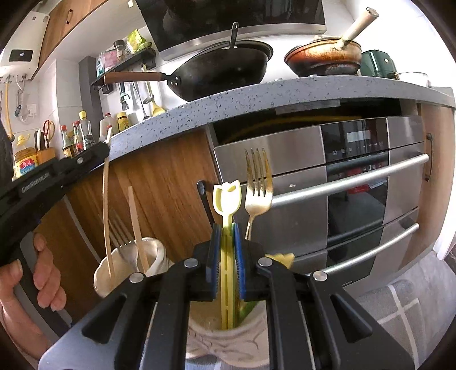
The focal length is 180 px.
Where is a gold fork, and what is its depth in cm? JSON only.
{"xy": [258, 197], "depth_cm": 15.4}
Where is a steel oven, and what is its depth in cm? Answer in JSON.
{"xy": [333, 221], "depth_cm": 33.5}
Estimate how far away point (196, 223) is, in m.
0.35
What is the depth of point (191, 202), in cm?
33.9
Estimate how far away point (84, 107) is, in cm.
71.7
